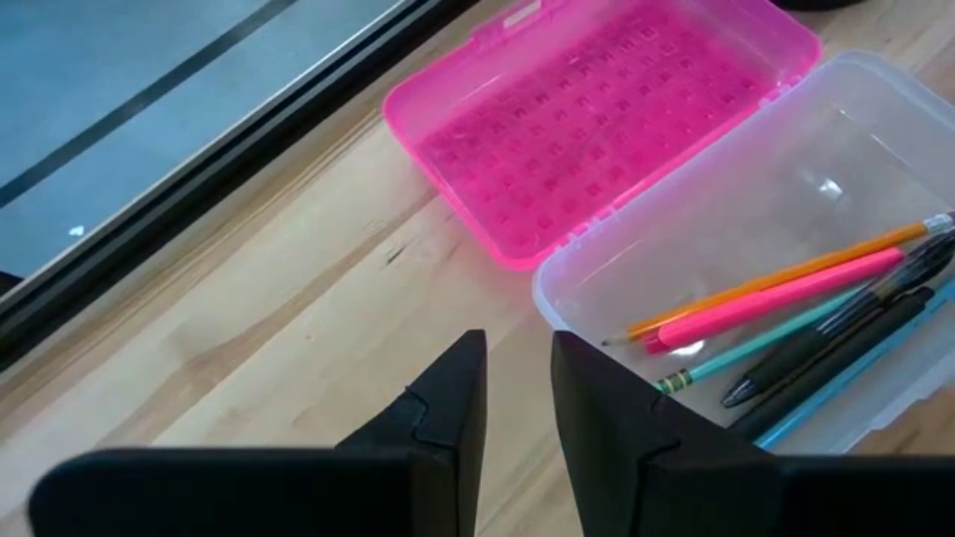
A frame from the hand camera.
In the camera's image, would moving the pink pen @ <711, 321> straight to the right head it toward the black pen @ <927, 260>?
yes
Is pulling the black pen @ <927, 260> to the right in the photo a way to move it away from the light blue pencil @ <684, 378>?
yes
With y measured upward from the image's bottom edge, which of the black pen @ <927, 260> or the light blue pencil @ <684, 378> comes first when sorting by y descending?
the black pen
